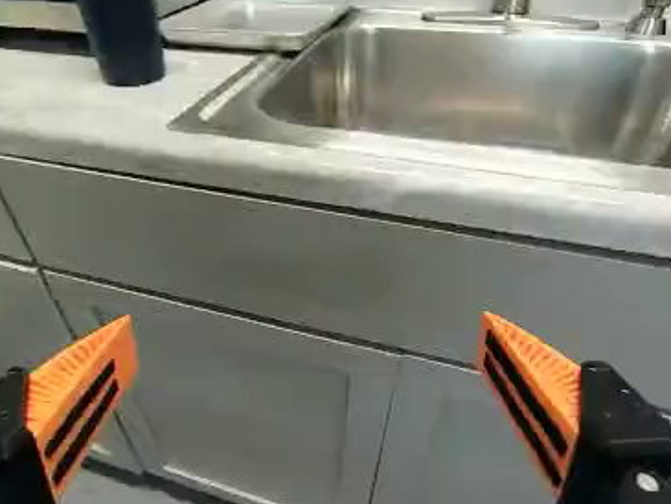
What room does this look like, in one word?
Kitchen
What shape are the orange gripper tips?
Tapered, like wedges
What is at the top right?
It is a stainless steel sink.
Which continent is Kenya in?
Africa
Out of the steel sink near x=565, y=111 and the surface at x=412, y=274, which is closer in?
The surface at x=412, y=274 is the nearer one.
